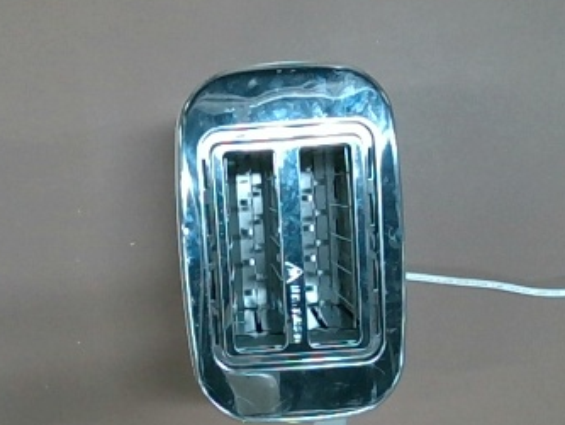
Distance from camera: which is greater, the spot at pixel column 189, row 230 or the spot at pixel column 525, row 368?
the spot at pixel column 525, row 368
Can you tell how much farther the camera is from the spot at pixel column 292, row 51 than from the toaster at column 290, row 264?
16.7 cm
Please verify whether the lens is less than 34 cm from the spot at pixel column 425, row 67. Yes or no?
no
Estimate the camera's range to the spot at pixel column 151, row 371.
62.4 cm
Along the viewing direction, how far away is the spot at pixel column 513, row 424?
65.3 cm
Can you tell how far the spot at pixel column 525, row 136 is from the camera?
64.4 cm
